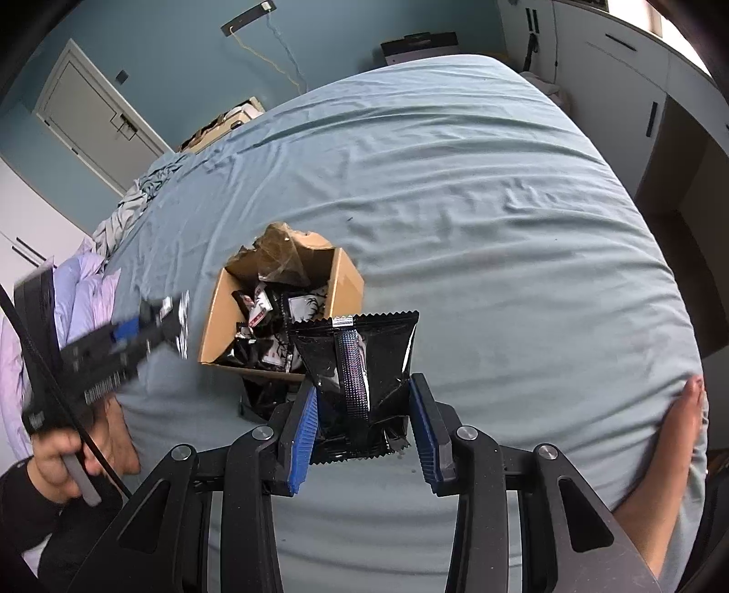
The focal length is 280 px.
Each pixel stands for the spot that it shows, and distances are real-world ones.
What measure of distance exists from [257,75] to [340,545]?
73.31 inches

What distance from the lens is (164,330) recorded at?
0.622 ft

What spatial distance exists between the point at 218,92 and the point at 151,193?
0.894m

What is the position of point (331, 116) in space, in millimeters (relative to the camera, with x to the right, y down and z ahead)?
(-48, -366, 457)

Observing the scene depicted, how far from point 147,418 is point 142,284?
1.106ft

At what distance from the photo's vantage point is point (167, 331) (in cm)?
19.0

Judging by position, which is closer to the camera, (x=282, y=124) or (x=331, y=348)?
(x=331, y=348)

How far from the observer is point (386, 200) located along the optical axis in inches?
11.84

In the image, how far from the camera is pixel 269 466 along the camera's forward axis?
67 mm

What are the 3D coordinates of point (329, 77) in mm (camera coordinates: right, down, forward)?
(-147, -1246, 1175)

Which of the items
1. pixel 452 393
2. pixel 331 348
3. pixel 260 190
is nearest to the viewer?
pixel 331 348

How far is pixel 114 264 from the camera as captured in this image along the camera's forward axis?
2.442 feet

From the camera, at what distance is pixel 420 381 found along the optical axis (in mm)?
104

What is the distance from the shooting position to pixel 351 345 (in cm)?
11.6

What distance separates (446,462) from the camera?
0.066 metres

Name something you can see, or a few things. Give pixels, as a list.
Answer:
- purple quilt (87, 292)
- wrinkled blue sheet (479, 205)
- box (219, 319)

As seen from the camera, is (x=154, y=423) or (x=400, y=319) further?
(x=154, y=423)

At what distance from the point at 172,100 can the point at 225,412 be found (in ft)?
6.575
